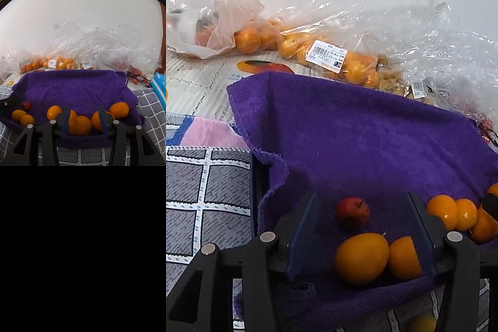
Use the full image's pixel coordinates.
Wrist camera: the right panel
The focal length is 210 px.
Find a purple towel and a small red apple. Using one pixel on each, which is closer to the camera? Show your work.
Purple towel: at (382, 144), depth ≈ 23.3 cm
Small red apple: at (353, 211), depth ≈ 14.1 cm
Comparison: 14.1 < 23.3
Closer to the camera: small red apple
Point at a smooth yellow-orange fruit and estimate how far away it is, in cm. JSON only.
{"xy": [361, 258], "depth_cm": 11.0}
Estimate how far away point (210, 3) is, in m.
0.124
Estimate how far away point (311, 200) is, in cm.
10.3
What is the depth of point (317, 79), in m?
0.207
